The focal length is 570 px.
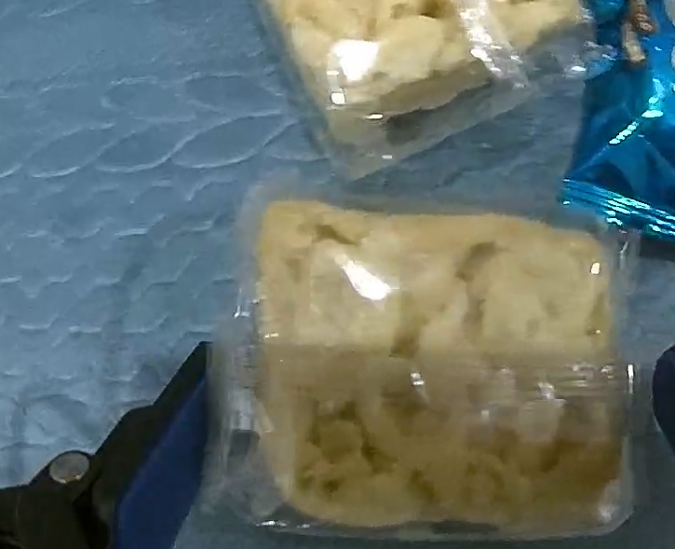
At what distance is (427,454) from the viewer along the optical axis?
93 mm

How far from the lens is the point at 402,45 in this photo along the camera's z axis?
105 mm

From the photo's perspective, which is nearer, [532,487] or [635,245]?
[532,487]

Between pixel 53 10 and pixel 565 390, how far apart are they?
0.161m

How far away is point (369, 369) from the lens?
0.094m

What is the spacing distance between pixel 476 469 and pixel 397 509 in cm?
1.5

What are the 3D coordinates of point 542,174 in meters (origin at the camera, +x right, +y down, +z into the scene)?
(0.048, -0.023, 0.126)

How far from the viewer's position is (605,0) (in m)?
0.121

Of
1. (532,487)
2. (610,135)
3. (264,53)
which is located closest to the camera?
(532,487)

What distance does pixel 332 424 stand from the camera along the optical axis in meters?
0.094

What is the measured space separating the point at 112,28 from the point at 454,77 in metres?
0.094

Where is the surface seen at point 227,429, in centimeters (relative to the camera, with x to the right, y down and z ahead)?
(-2.1, 2.8, 10.1)

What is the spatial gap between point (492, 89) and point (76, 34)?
112mm

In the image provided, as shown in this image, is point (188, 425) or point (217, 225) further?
point (217, 225)

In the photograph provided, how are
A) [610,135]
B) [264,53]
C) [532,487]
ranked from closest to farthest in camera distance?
[532,487], [610,135], [264,53]

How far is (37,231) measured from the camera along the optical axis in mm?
128

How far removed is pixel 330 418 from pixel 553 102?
0.303 feet

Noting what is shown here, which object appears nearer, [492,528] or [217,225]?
[492,528]

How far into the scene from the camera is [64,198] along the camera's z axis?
129mm

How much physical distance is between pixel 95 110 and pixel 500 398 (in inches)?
4.53

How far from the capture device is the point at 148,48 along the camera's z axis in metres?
0.135

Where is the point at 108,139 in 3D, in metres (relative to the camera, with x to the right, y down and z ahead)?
(-0.057, -0.031, 0.131)

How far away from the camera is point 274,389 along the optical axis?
0.096 m
